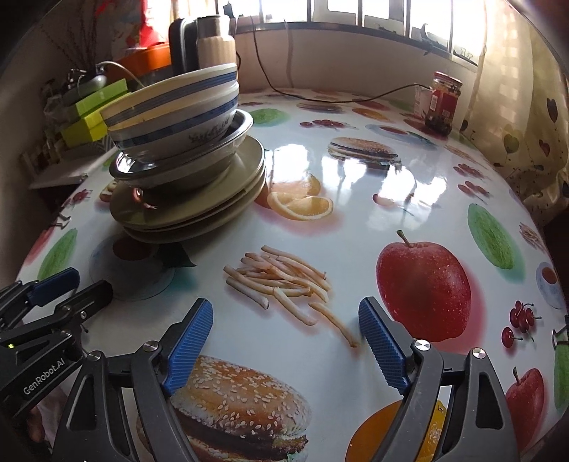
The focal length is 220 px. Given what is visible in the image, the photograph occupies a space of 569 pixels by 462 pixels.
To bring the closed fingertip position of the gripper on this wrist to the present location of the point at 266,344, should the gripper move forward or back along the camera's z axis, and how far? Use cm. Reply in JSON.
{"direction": "back", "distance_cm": 2.2}

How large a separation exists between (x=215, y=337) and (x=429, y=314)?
13.1cm

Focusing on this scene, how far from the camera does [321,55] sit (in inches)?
17.20

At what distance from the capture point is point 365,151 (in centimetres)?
24.2

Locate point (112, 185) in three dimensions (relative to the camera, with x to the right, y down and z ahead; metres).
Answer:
(-0.234, -0.077, 0.225)

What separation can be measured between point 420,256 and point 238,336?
0.447 ft

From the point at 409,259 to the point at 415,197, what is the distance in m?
0.082

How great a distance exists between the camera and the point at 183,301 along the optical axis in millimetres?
124

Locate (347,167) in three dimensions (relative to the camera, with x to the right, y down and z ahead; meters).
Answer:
(0.067, -0.079, 0.216)

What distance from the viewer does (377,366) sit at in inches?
3.76

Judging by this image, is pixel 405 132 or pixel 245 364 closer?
pixel 245 364

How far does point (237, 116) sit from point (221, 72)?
6.1 centimetres

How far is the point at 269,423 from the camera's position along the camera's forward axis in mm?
79

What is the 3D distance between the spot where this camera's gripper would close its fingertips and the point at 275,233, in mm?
52

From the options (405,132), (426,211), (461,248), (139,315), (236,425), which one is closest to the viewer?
(236,425)

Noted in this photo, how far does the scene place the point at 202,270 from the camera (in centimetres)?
13.9

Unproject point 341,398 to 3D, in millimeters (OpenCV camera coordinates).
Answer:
(29, 79, 86)

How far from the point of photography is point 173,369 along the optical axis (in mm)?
62

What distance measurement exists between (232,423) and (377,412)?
0.240 ft

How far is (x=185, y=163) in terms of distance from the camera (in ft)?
0.385

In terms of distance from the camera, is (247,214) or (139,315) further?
(247,214)

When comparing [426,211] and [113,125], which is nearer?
[113,125]

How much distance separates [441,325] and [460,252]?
0.240ft

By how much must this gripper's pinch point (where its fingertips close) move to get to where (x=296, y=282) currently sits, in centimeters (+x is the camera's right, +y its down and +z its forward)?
(0.6, -1.2, 0.3)

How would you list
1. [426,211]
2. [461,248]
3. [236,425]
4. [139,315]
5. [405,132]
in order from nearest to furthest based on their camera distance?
[236,425]
[139,315]
[461,248]
[426,211]
[405,132]

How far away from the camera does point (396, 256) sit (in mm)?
141

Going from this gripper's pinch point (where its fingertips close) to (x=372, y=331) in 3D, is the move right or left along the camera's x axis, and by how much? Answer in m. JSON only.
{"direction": "right", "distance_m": 0.041}
